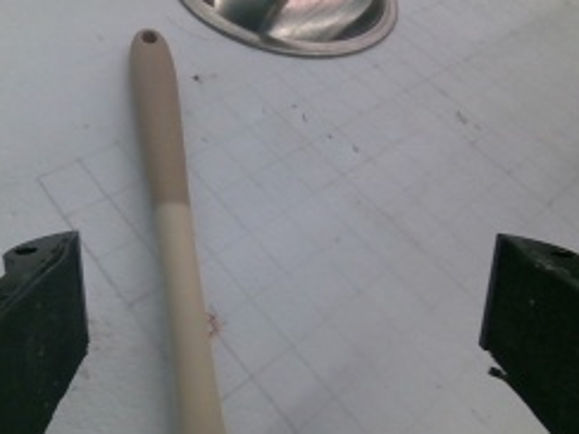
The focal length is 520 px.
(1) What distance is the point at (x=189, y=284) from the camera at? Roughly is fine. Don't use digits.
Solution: Eight inches.
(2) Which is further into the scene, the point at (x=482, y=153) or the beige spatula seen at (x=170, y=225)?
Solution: The point at (x=482, y=153).
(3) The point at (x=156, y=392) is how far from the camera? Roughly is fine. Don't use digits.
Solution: Seven inches.
